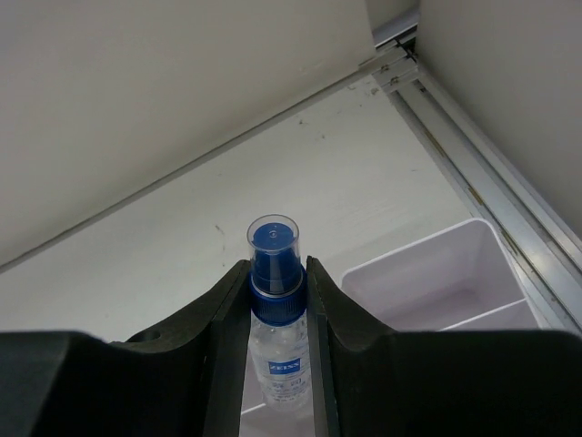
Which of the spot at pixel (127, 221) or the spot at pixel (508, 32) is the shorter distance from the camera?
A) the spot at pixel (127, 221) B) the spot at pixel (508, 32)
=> B
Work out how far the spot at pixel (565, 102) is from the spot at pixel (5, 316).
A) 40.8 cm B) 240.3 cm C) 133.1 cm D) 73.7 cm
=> D
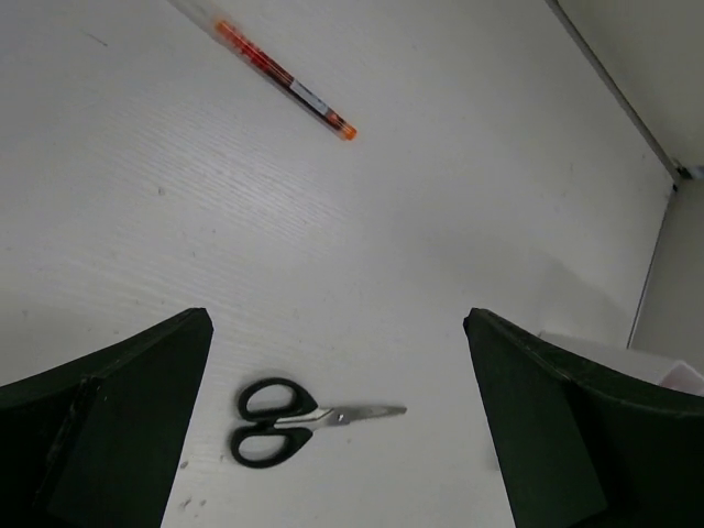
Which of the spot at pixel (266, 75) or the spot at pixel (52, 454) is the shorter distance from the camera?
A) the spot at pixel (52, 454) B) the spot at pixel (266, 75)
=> A
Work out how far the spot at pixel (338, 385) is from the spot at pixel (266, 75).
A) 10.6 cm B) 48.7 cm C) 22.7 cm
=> C
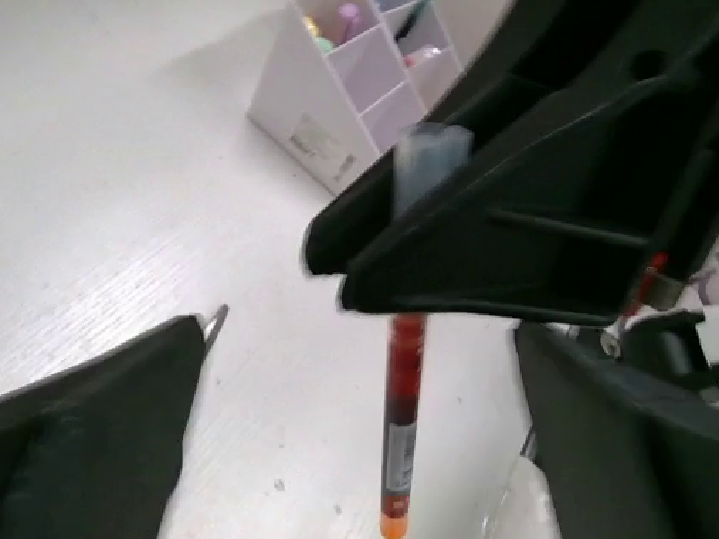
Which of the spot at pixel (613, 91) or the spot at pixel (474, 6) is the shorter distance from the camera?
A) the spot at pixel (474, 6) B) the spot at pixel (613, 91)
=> B
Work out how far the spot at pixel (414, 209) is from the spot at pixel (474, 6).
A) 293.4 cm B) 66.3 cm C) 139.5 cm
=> B
